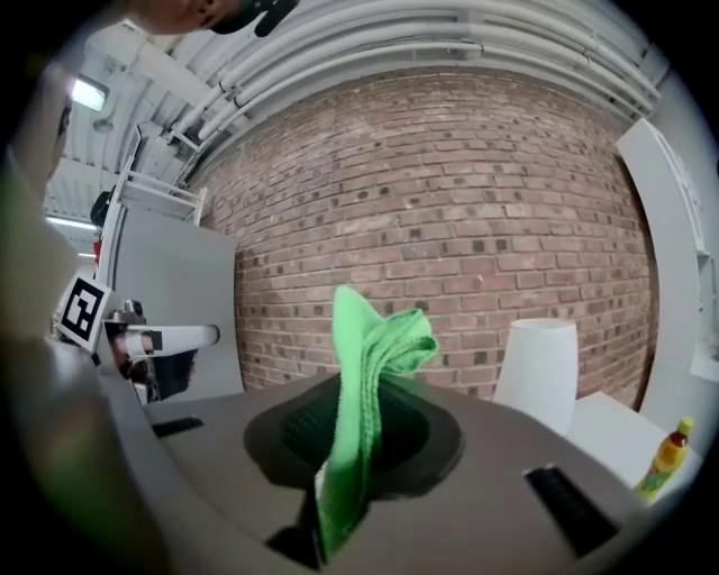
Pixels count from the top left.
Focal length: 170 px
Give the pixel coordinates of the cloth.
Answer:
(376,336)
